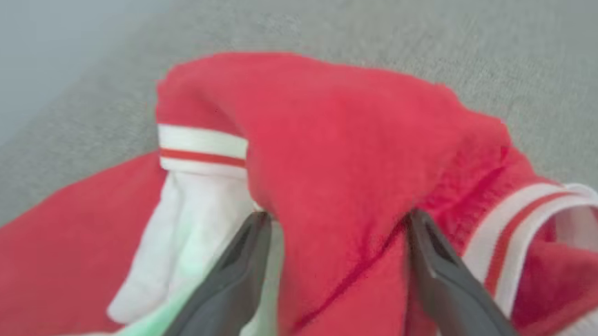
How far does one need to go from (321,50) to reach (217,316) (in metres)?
0.19

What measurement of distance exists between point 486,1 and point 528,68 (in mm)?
73

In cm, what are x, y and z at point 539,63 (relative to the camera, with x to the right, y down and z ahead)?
(16.4, -7.2, 21.0)

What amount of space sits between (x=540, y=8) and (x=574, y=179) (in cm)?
15.6

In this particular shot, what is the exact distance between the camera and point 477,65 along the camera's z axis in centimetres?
20.8

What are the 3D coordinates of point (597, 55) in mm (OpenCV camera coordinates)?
(220, -84, 218)

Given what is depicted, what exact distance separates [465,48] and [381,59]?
2.40 inches

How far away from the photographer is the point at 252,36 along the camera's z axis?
0.23 meters

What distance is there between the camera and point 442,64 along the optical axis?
20.9cm

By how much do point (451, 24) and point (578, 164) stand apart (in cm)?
12.7

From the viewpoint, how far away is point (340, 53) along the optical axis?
0.716 feet

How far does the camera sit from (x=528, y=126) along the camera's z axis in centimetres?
18.5

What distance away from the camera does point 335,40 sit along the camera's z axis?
0.736 feet

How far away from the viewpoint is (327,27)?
0.761ft

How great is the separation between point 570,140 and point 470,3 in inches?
5.07

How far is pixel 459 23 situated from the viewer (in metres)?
0.23

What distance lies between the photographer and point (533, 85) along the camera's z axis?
7.91 inches

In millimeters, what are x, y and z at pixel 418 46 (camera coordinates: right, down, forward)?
(80, -82, 218)
